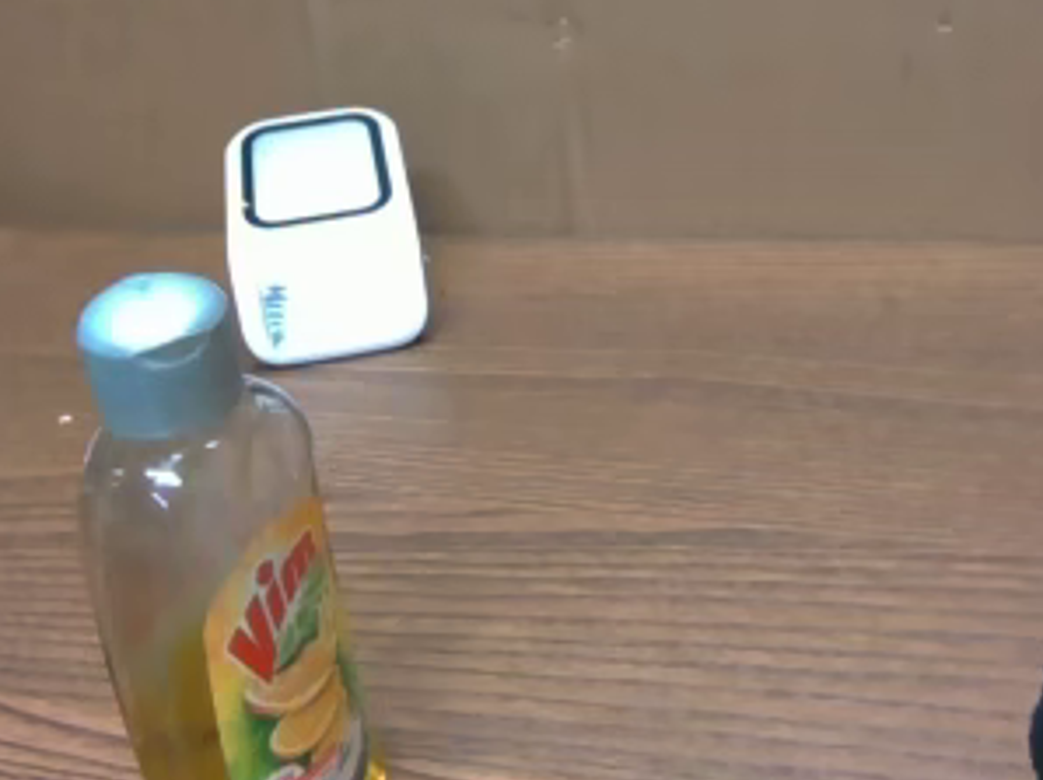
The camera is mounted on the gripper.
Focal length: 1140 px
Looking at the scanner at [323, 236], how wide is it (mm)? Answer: ~90 mm
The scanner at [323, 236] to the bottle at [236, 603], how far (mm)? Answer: ~306 mm
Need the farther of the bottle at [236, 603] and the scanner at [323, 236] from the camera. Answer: The scanner
